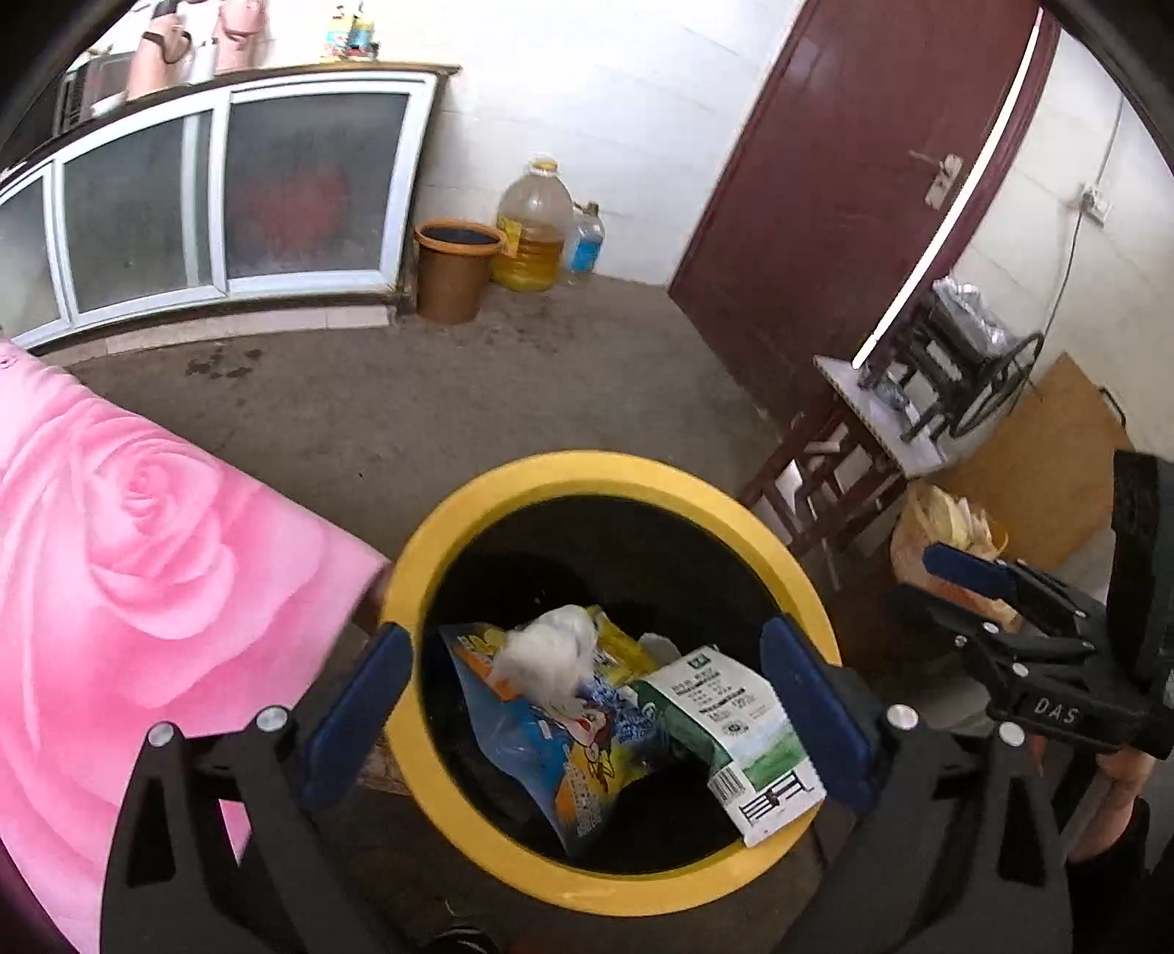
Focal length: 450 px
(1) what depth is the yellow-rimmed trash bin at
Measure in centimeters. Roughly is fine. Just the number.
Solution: 26
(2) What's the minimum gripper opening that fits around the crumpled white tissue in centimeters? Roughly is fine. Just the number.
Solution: 6
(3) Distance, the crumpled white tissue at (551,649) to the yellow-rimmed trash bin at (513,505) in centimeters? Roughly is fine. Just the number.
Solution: 9
